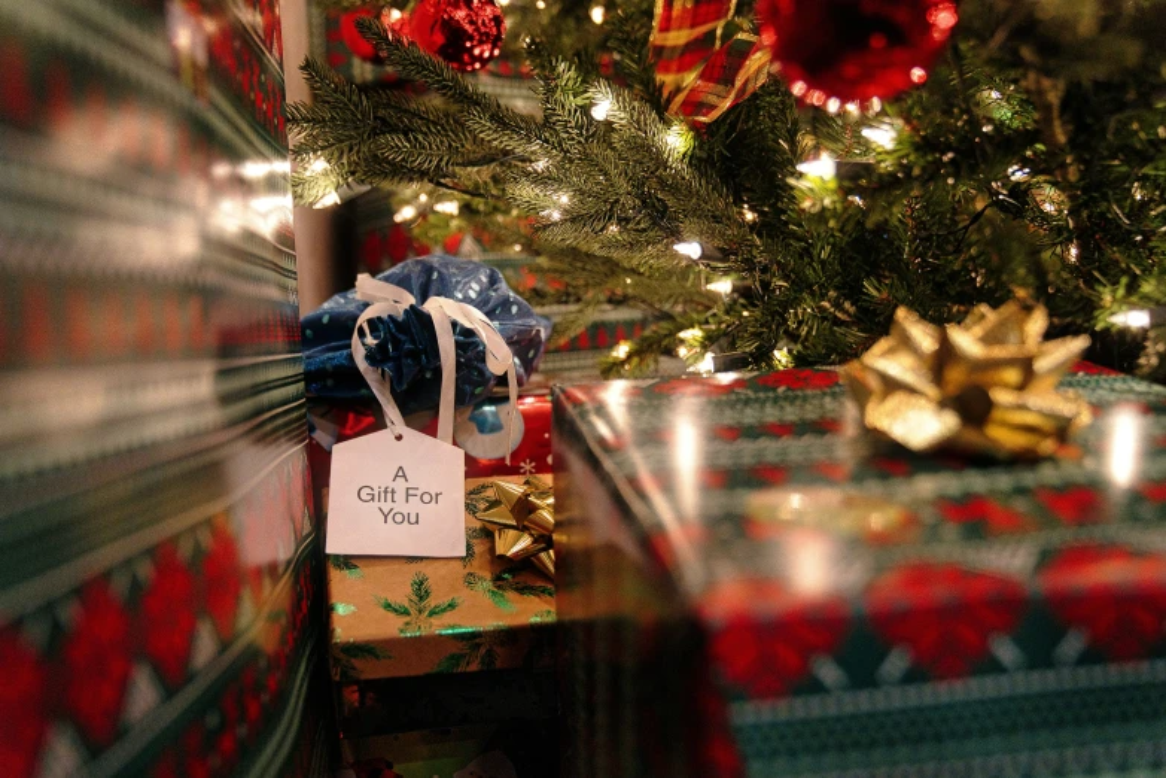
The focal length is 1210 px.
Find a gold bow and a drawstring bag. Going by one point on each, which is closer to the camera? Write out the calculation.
Gold bow: at (971, 383), depth ~ 39.7 cm
Drawstring bag: at (420, 336), depth ~ 68.8 cm
Compare the depths: 39.7 < 68.8
Closer: gold bow
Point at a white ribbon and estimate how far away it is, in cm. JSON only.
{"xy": [445, 349], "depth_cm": 66.0}
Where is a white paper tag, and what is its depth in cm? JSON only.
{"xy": [396, 497], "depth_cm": 62.1}
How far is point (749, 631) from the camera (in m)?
0.321
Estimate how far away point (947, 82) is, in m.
0.456
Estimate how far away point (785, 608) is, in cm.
32.3
